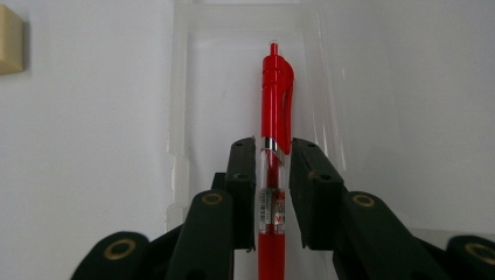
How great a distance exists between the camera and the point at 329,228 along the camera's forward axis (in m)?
0.068

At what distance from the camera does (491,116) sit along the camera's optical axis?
0.136m

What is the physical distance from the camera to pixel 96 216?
0.392 ft

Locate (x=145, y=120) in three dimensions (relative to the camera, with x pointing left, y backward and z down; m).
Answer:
(0.053, -0.131, -0.010)

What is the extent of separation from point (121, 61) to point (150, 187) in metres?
0.071

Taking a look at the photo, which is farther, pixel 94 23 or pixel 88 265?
pixel 94 23

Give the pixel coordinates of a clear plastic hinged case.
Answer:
(178, 88)

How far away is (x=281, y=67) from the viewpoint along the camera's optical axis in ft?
0.380

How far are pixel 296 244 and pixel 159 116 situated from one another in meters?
0.093

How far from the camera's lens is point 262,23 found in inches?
5.73

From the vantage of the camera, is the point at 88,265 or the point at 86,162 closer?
the point at 88,265

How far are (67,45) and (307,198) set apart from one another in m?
0.152

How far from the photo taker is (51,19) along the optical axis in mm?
143

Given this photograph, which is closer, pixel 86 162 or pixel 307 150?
pixel 307 150

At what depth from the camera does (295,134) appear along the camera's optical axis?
0.131 meters

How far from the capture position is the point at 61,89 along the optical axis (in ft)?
0.438

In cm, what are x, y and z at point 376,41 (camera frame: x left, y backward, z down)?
(-7.4, -14.5, -5.7)
